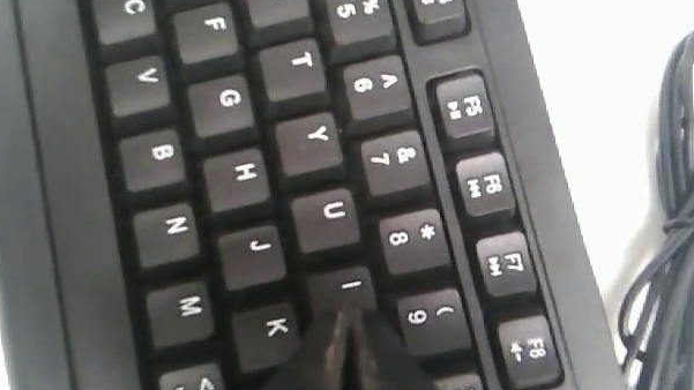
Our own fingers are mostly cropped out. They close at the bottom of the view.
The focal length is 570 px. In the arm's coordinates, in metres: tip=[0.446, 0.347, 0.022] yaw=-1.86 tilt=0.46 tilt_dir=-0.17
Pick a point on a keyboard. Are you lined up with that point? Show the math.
Keyboard: pixel (229, 156)
Going straight down, the gripper lands at: (350, 375)
Error right in the image ≈ -0.031 m
Error up in the image ≈ 0.050 m
Image right, in the arm's axes = (cos(yaw), sin(yaw)) = (cos(-1.86), sin(-1.86)) = (-0.285, -0.958)
Image up, in the arm's axes = (-sin(yaw), cos(yaw)) = (0.958, -0.285)
Move = error right × image right + error up × image up = -0.031 × (-0.285, -0.958) + 0.050 × (0.958, -0.285) = (0.057, 0.015) m
New position = tip + move = (0.446, 0.347) + (0.057, 0.015) = (0.503, 0.362) m
Distance to move = √(0.057² + 0.015²) = 0.059 m
Lined up (within 0.02 m)? 0.059 ≥ 0.02, so no
